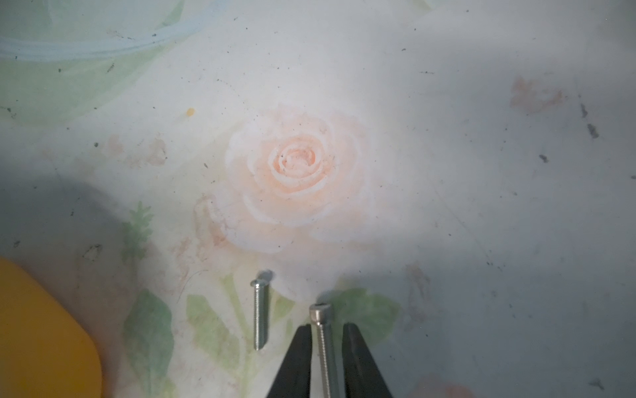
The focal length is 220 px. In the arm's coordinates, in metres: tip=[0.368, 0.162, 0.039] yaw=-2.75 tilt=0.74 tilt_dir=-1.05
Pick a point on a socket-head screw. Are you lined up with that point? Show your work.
Socket-head screw: at (322, 316)
Where the gripper would land if lowered vertically: (327, 321)
Error right in the picture: about -0.003 m
Error up in the picture: about 0.002 m
Picture right, in the arm's axes = (cos(yaw), sin(yaw)) = (cos(-2.75), sin(-2.75)) = (-0.924, -0.382)
Picture up, in the arm's axes = (-sin(yaw), cos(yaw)) = (0.382, -0.924)
Move = error right * picture right + error up * picture up = -0.003 * (-0.924, -0.382) + 0.002 * (0.382, -0.924) = (0.004, -0.001) m
Target = tip + move = (0.368, 0.162) + (0.004, -0.001) = (0.372, 0.161) m
Distance to move = sqrt(0.004^2 + (-0.001)^2) = 0.004 m
Lined up (within 0.02 m)? 0.004 < 0.02, so yes
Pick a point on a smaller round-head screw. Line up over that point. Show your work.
Smaller round-head screw: at (259, 313)
Where the gripper would land if lowered vertically: (327, 321)
Error right in the picture: about -0.038 m
Error up in the picture: about 0.003 m
Picture right, in the arm's axes = (cos(yaw), sin(yaw)) = (cos(-2.75), sin(-2.75)) = (-0.924, -0.382)
Picture up, in the arm's axes = (-sin(yaw), cos(yaw)) = (0.382, -0.924)
Move = error right * picture right + error up * picture up = -0.038 * (-0.924, -0.382) + 0.003 * (0.382, -0.924) = (0.036, 0.012) m
Target = tip + move = (0.368, 0.162) + (0.036, 0.012) = (0.404, 0.174) m
Distance to move = sqrt(0.036^2 + 0.012^2) = 0.038 m
Lined up already (within 0.02 m)? 0.038 >= 0.02, so no
